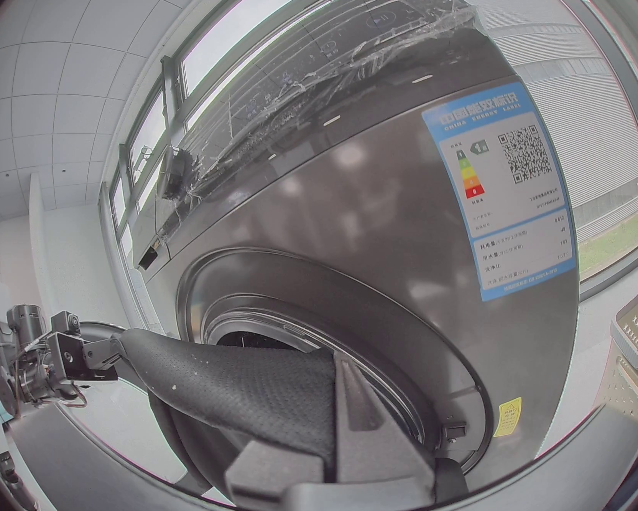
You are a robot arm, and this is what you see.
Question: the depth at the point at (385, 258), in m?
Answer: 0.112 m

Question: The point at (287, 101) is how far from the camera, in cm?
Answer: 10.3 cm

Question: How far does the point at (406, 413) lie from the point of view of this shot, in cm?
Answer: 13.8 cm

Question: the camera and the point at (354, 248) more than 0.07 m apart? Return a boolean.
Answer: True

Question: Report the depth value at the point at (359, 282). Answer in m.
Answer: 0.125 m

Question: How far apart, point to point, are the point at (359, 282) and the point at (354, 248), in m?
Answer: 0.023 m

